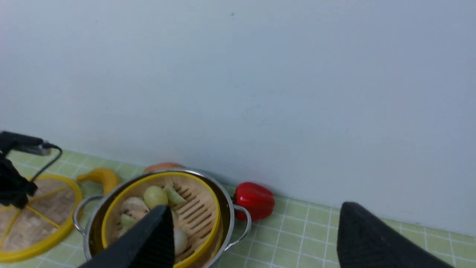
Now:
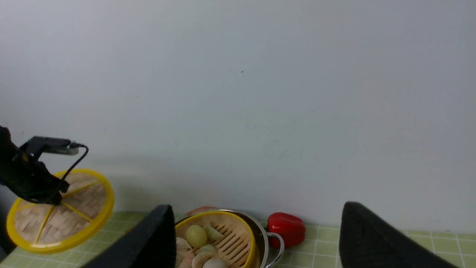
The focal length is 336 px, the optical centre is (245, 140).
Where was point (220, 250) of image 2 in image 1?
[180, 216]
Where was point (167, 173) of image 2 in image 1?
[127, 119]
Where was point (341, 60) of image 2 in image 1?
[358, 28]
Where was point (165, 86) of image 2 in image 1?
[134, 18]
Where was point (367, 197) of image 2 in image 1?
[346, 180]
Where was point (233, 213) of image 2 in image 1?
[199, 177]
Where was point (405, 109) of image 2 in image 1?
[415, 98]
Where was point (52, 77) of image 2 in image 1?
out of view
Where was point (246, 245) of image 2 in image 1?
[209, 214]
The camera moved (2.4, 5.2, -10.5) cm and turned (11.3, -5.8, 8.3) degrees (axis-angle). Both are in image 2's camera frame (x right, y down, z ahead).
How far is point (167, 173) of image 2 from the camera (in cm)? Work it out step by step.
Same point in image 1: (127, 119)
Lens distortion: small
Corrected for the turn = (127, 119) rotated by (-11.3, 5.8, -8.3) degrees = (166, 200)
Disparity in y = 200 - 173 = 27 px
Pixels from centre = 200 - 140 = 60 px
Depth = (focal length · move down - pixels from centre · move ahead) / disparity = (336 · 5.2 - 60 · (-10.5)) / 27 = (1747.2 - (-630)) / 27 = 2377.2 / 27 = 88.0 cm
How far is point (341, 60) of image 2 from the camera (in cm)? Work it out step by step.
Same point in image 1: (358, 28)
Lens distortion: small
Corrected for the turn = (358, 28) rotated by (-11.3, 5.8, -8.3) degrees = (378, 78)
Disparity in x = 378 - 341 = 37 px
Pixels from centre = 378 - 245 = 133 px
Depth = (focal length · move right - pixels from centre · move ahead) / disparity = (336 · 2.4 - 133 · (-10.5)) / 37 = (806.4 - (-1396.5)) / 37 = 2202.9 / 37 = 59.5 cm
